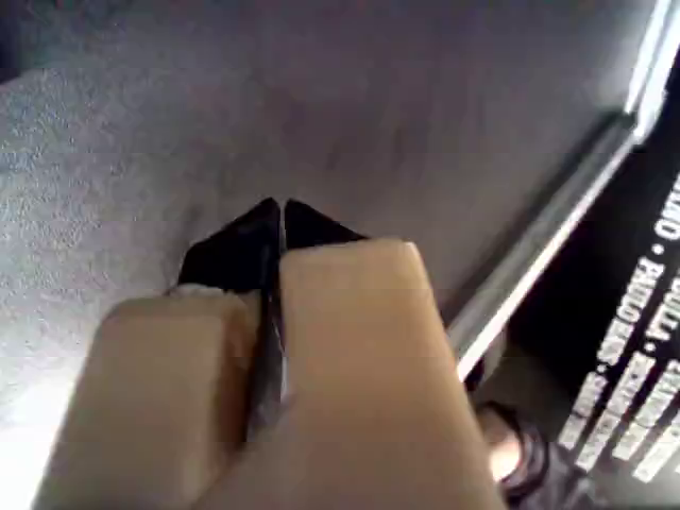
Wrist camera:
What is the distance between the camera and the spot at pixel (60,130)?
Roughly 18.0 centimetres from the viewpoint.
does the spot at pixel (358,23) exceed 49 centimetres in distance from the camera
no
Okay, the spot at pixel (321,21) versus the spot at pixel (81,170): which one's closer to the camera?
Closer: the spot at pixel (81,170)
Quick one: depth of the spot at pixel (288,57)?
22.7 centimetres from the camera.
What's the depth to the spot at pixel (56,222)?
19.6 centimetres, roughly.
